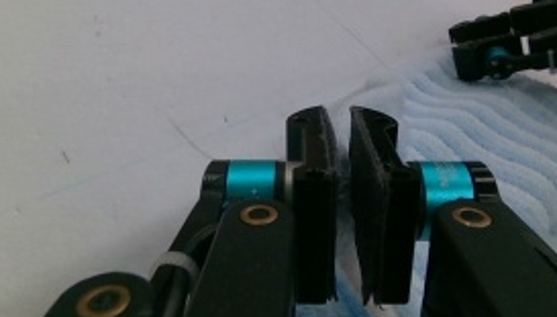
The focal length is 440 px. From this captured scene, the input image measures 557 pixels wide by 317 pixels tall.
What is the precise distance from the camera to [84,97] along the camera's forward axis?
17.6 cm

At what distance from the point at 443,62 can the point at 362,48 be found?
0.187ft

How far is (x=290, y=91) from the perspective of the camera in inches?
8.74

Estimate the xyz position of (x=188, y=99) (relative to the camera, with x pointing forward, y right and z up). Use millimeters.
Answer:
(195, -39, 26)

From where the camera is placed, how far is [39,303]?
0.13 meters

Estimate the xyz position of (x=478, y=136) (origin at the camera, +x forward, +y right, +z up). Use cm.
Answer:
(22.3, 10.3, 1.2)

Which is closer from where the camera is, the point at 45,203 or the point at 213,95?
the point at 45,203

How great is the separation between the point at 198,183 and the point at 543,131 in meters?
0.19

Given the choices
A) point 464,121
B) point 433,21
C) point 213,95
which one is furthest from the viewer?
point 433,21

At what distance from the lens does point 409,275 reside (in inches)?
3.50

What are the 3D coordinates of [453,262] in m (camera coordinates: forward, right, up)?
(0.067, 0.027, -0.016)

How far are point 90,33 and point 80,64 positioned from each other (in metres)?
0.02

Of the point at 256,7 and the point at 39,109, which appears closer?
the point at 39,109

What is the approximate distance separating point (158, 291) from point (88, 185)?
0.10 m

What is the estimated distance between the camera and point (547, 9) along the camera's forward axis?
0.27m

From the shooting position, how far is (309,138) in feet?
0.34

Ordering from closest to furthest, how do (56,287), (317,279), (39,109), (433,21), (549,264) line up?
(549,264) → (317,279) → (56,287) → (39,109) → (433,21)

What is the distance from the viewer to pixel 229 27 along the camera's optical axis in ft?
0.78

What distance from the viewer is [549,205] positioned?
0.20 metres

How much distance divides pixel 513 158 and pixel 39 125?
210 millimetres

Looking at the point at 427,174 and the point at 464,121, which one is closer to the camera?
the point at 427,174

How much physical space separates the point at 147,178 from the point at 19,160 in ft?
0.14

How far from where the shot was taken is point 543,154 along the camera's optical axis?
220mm
